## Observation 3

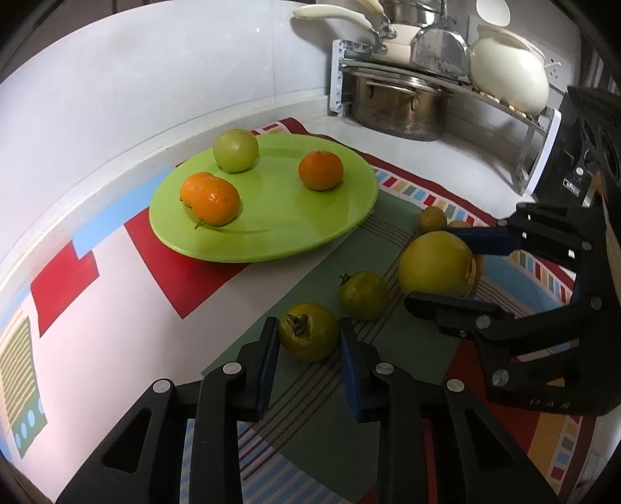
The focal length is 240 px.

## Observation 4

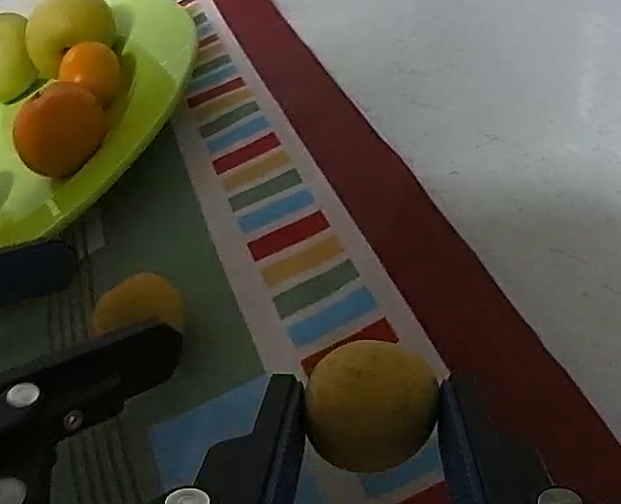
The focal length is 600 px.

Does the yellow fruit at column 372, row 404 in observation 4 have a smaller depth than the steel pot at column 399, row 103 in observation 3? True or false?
True.
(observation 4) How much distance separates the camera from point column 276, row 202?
About 20.7 cm.
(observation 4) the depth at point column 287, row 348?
About 17.0 cm.
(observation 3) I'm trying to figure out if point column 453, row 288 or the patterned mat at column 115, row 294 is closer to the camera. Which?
Point column 453, row 288.
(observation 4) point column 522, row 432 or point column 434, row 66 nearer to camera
Point column 522, row 432.
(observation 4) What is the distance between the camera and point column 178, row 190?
About 22.4 cm.
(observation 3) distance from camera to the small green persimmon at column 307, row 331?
About 10.3 cm.
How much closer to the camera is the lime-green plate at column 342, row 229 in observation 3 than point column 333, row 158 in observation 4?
5.1 cm.
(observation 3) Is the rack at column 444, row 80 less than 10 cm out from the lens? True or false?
False.
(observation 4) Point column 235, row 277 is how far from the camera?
About 19.1 cm.
